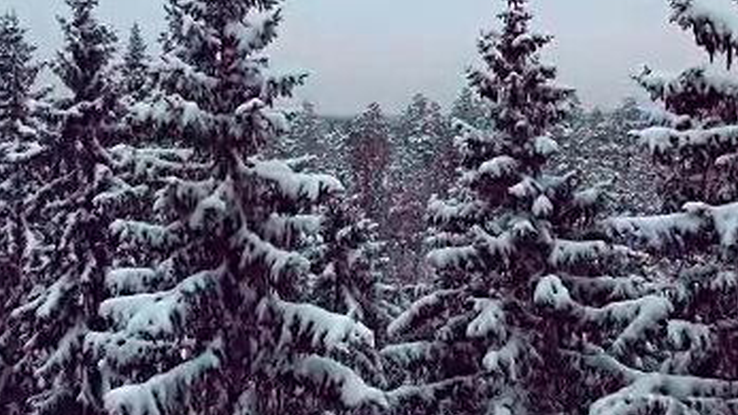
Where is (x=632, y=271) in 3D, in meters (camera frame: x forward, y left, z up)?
(18.92, -4.81, -1.15)

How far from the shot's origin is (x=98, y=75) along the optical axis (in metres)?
21.3

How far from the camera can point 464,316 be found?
17.2 m

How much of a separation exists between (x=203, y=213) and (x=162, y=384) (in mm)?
2102

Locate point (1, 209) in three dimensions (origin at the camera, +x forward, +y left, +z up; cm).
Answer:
(2252, 828, -5)

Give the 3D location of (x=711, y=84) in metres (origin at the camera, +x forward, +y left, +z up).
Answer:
(10.59, -3.53, 1.28)

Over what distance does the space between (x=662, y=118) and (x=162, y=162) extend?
241 inches

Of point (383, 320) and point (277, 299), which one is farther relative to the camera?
point (383, 320)

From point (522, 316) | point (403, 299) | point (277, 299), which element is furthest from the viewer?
point (403, 299)

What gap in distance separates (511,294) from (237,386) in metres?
5.53

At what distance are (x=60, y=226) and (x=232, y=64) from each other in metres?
9.26

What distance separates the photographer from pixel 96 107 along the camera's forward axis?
20.8m

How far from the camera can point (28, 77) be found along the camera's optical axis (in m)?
25.3

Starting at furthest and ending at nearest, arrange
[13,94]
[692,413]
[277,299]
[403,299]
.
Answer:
[403,299] → [13,94] → [277,299] → [692,413]

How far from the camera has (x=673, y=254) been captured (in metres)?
10.7

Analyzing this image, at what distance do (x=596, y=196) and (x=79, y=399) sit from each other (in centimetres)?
1028

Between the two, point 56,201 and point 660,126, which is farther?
point 56,201

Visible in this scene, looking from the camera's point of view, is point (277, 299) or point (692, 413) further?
point (277, 299)

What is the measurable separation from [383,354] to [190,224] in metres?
5.88

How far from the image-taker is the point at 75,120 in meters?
20.7

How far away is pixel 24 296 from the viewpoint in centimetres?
2228

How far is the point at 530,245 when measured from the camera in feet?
55.2

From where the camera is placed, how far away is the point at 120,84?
21.6 meters
